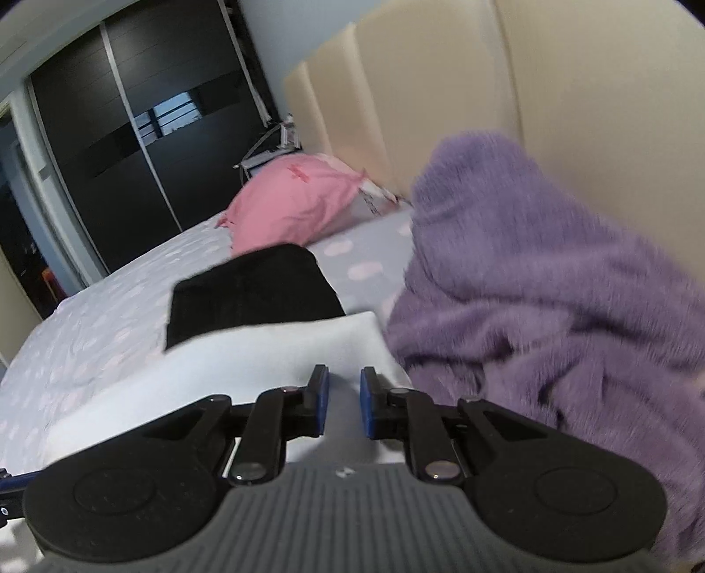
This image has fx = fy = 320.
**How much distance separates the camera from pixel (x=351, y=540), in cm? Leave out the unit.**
4.1

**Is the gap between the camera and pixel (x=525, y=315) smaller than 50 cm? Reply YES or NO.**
YES

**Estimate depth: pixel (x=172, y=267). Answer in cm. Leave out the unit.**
112.7

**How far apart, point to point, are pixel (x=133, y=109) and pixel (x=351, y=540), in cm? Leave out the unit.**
271.6

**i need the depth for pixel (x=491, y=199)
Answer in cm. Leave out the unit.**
33.9

